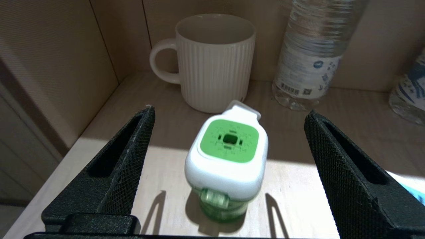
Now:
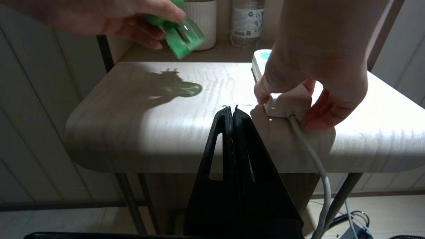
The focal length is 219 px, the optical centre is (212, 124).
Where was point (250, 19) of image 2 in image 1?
[315, 72]
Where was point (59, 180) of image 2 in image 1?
hidden
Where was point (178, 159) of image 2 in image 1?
out of view
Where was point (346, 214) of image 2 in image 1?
out of view
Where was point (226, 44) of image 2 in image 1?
[265, 93]
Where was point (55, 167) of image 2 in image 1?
hidden
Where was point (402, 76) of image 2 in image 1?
out of view
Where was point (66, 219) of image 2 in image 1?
hidden
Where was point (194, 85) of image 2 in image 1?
out of view
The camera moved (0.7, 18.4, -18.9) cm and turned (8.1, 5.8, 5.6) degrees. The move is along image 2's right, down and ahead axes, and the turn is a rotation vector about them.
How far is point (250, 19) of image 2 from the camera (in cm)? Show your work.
Same point in image 1: (315, 72)
Lens distortion: small
With the camera's turn undone = (315, 72) rotated by (-8.1, -5.8, -5.6) degrees = (283, 97)
Shift in y = 97 - 19 = 78 px
Pixels from centre = 97 - 124 = -27 px
Depth = (focal length · move down - pixels from centre · move ahead) / shift = (219 · 18.4 - (-27) · (-18.9)) / 78 = (4029.6 - 510.3) / 78 = 3519.3 / 78 = 45.1 cm
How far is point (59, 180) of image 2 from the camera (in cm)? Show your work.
Same point in image 1: hidden, so can't triangulate
Estimated depth ≈ 94.9 cm
